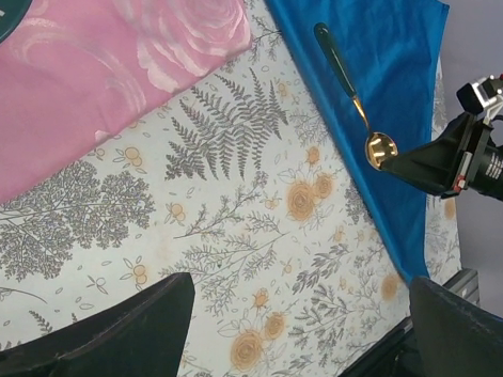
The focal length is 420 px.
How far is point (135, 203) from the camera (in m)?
0.34
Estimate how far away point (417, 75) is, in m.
0.63
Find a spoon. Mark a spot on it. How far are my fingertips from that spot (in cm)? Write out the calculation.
Where the fingertips would meet: at (299, 283), depth ≈ 14.9 cm
Spoon: at (381, 147), depth ≈ 50.2 cm
Ahead = object depth − fingertip depth = 50.2 − 14.9 = 35.3 cm
Right of the fingertips ≈ 9.5 cm
Down from the fingertips ≈ -11.9 cm
Distance = √(ahead² + right² + down²) = √(35.3² + 9.5² + (-11.9)²) = 38.4 cm
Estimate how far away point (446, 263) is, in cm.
73.8
